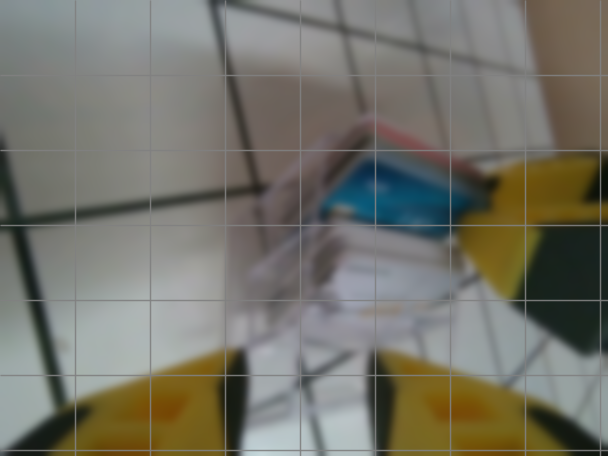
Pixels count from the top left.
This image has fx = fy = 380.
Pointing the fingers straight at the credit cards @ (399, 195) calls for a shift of 1.4 inches right and 0.8 inches up.
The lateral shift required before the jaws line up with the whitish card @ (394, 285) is 1.4 inches right.
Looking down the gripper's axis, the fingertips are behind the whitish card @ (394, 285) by 2.4 inches.
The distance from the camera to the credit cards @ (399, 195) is 5.7 inches.
